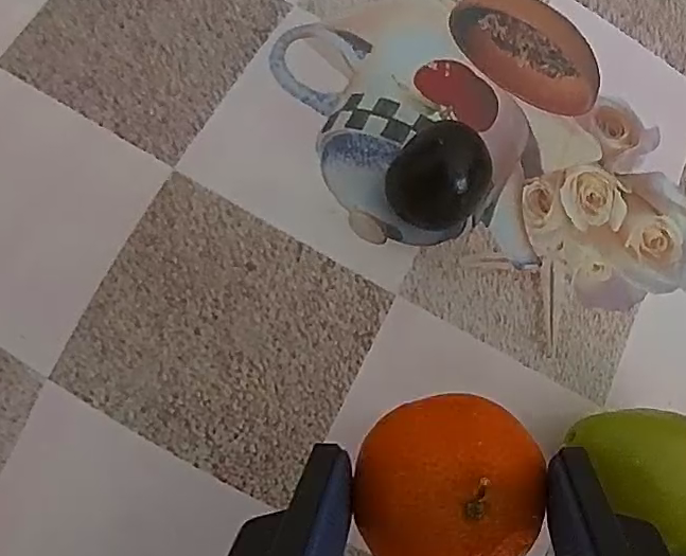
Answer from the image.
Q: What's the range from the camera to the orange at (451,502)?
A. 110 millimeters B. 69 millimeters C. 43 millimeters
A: A. 110 millimeters
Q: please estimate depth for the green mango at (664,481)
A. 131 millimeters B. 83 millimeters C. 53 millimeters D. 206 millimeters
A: A. 131 millimeters
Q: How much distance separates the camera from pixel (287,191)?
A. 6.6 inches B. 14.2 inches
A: A. 6.6 inches
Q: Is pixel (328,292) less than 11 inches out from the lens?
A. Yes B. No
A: A. Yes
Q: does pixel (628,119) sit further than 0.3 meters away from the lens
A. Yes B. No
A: B. No
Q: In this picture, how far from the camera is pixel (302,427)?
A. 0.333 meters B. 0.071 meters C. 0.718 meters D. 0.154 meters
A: D. 0.154 meters
